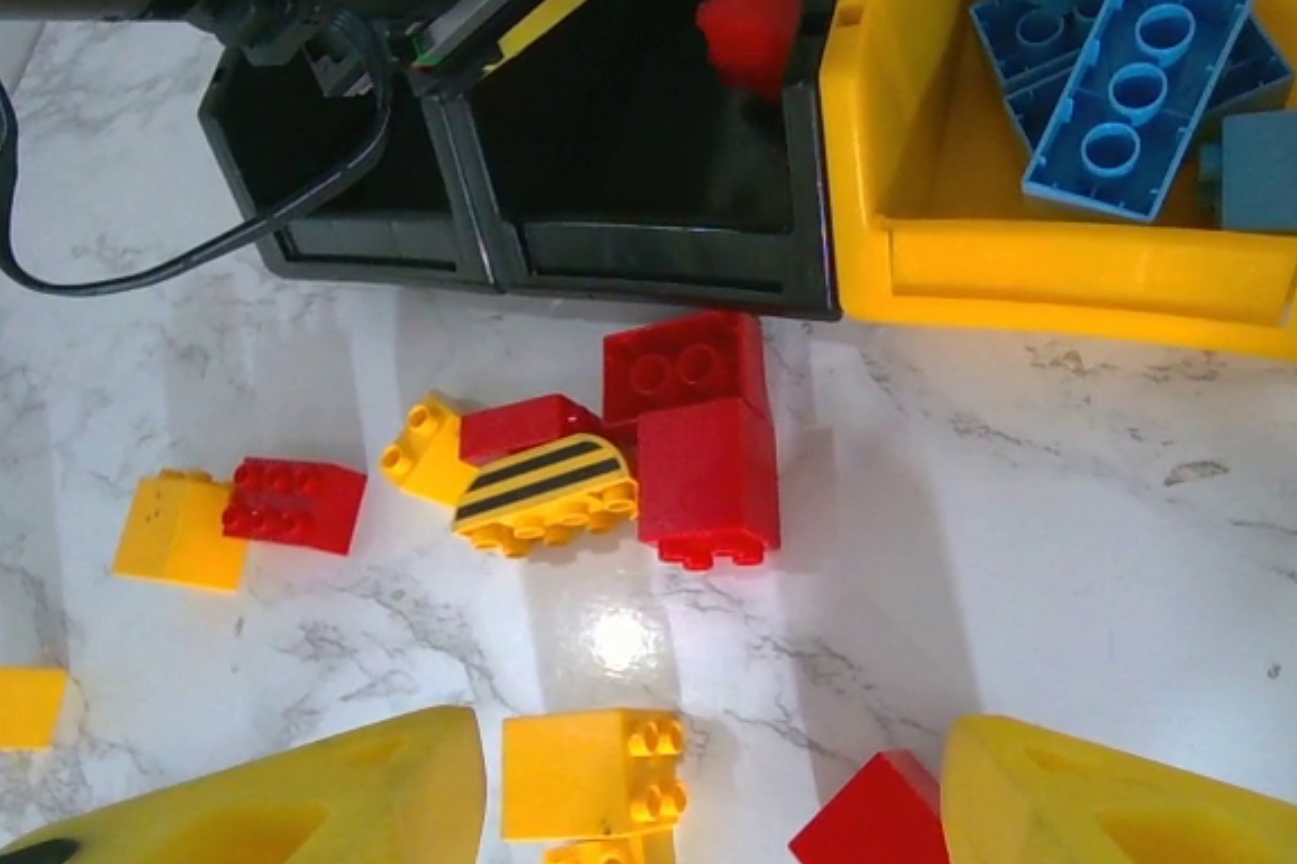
<question>To put the yellow bin at <941, 241> at the red block at <288, 501>, which way in the frame must it move? Answer with up or down.</question>
<answer>down</answer>
<question>Horizontally, relative to the yellow brick at <591, 775>, is the yellow bin at <941, 241> left or right in the picture?</question>
<answer>right</answer>
<question>Does the yellow bin at <941, 241> need to move down or up in the image so that it reaches the yellow brick at <591, 775>?</question>
<answer>down</answer>
<question>The yellow bin at <941, 241> is the target. Which way does the red lego at <501, 432> have to move in the image to reach it, right or left?</question>
<answer>right</answer>
<question>So to get the yellow bin at <941, 241> to the red block at <288, 501>, are we moving it closer to the camera or farther from the camera?</question>
<answer>farther</answer>
<question>In this photo, which way must the red lego at <501, 432> travel vertically to reach the yellow bin at <941, 241>: up or down?</question>
<answer>up</answer>
<question>Is the yellow brick at <591, 775> narrow enough for a 20 mm grip?</question>
<answer>no</answer>
<question>Someone wants to drag the yellow bin at <941, 241> to the red block at <288, 501>. Do they drag it right or left in the picture?</question>
<answer>left</answer>
